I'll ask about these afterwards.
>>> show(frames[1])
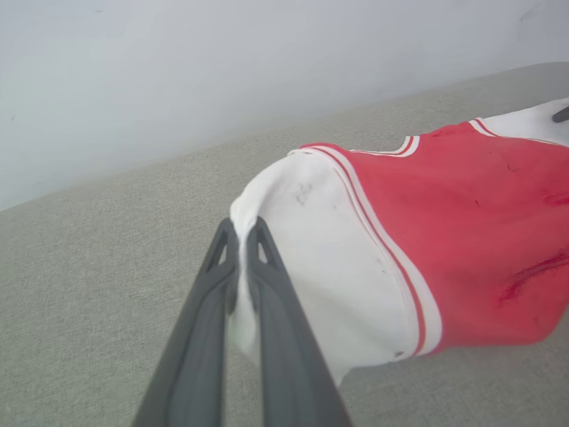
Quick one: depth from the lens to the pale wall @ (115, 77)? 44.9 centimetres
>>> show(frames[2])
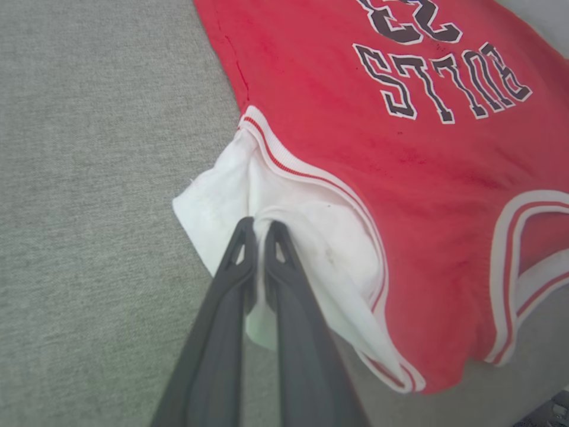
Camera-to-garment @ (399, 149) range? 18.1 centimetres
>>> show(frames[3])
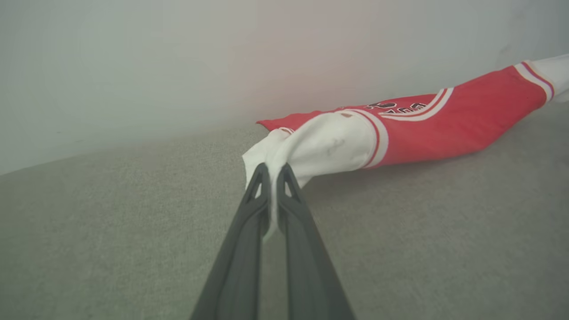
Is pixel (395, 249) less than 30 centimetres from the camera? Yes
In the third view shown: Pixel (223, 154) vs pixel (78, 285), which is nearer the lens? Pixel (78, 285)
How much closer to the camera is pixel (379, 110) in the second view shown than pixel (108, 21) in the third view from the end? 20.4 centimetres
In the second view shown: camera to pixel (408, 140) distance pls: 18.5 centimetres
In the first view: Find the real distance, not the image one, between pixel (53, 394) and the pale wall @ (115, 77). 45.8 centimetres
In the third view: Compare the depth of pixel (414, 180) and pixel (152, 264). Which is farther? Pixel (414, 180)
